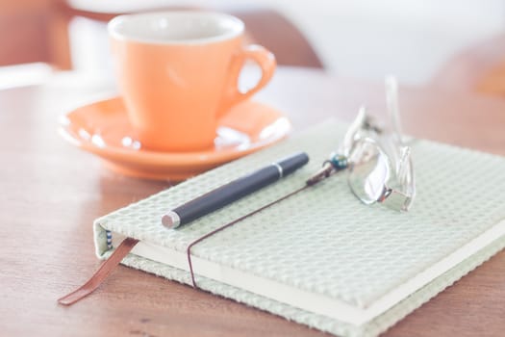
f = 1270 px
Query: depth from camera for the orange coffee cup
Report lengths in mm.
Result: 733 millimetres
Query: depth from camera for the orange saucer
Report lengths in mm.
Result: 722 millimetres
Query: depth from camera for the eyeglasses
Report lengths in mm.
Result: 711 millimetres
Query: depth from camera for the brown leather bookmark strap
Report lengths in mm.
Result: 622 millimetres
